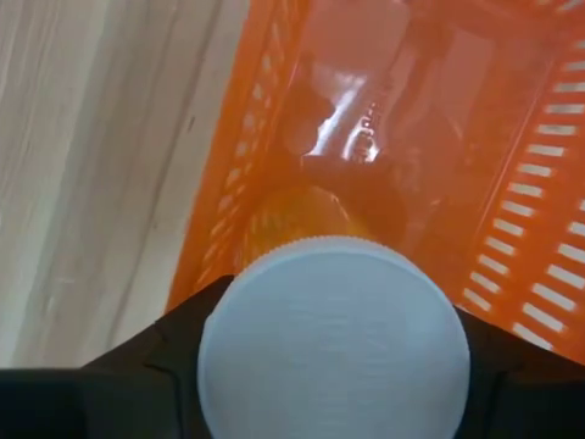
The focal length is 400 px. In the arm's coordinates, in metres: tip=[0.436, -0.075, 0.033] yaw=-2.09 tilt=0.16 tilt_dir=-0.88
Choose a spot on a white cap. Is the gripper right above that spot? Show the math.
White cap: pixel (335, 353)
Spot straight below the gripper: (309, 289)
Gap right in the image ≈ -0.003 m
Gap up in the image ≈ 0.007 m, after correcting for the viewing angle (in raw pixels, the point is below the landing spot)
Image right, in the arm's axes = (cos(yaw), sin(yaw)) = (cos(-2.09), sin(-2.09)) = (-0.496, -0.868)
Image up, in the arm's axes = (-sin(yaw), cos(yaw)) = (0.868, -0.496)
Move = gap right × image right + gap up × image up = -0.003 × (-0.496, -0.868) + 0.007 × (0.868, -0.496) = (0.008, -0.001) m
Goal = tip + move = (0.436, -0.075) + (0.008, -0.001) = (0.444, -0.076) m
Length of the move = √(0.008² + (-0.001)²) = 0.008 m
Lined up (within 0.02 m)? 0.008 < 0.02, so yes
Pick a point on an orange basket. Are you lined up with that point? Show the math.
Orange basket: pixel (460, 111)
Spot straight below the gripper: (309, 289)
Gap right in the image ≈ 0.058 m
Gap up in the image ≈ 0.050 m
Image right, in the arm's axes = (cos(yaw), sin(yaw)) = (cos(-2.09), sin(-2.09)) = (-0.496, -0.868)
Image up, in the arm's axes = (-sin(yaw), cos(yaw)) = (0.868, -0.496)
Move = gap right × image right + gap up × image up = 0.058 × (-0.496, -0.868) + 0.050 × (0.868, -0.496) = (0.015, -0.075) m
Goal = tip + move = (0.436, -0.075) + (0.015, -0.075) = (0.451, -0.150) m
Length of the move = √(0.015² + (-0.075)²) = 0.076 m
Lined up (within 0.02 m)? 0.076 ≥ 0.02, so no
